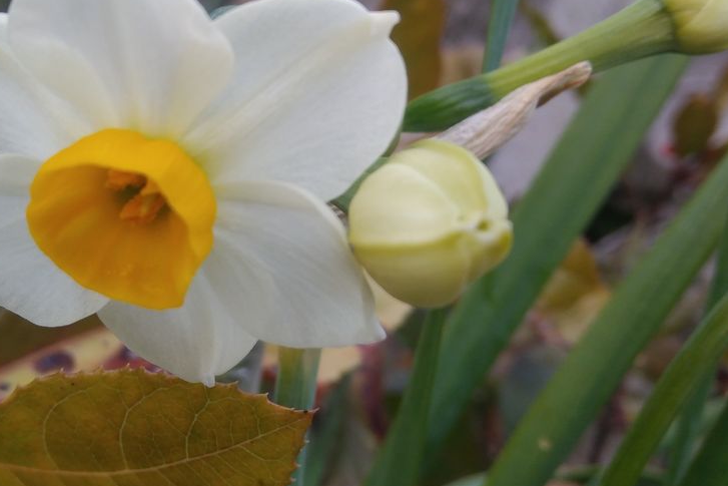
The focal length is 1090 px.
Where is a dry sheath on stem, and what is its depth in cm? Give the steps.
Location: (513, 111)
Opposite edges: (456, 144), (589, 64)
Apparent span = √((589 - 456)² + (144 - 64)²) = 155 px
Real span ≈ 1.3 cm
Depth = focal length · real span / apparent span = 1090 · 1.3 / 155 = 9.1 cm
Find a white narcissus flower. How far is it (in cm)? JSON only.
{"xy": [159, 156], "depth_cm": 9.0}
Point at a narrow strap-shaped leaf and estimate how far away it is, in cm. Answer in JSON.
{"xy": [727, 269], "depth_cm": 11.9}
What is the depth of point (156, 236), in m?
0.10
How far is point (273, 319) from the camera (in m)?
0.09
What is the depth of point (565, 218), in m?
0.15
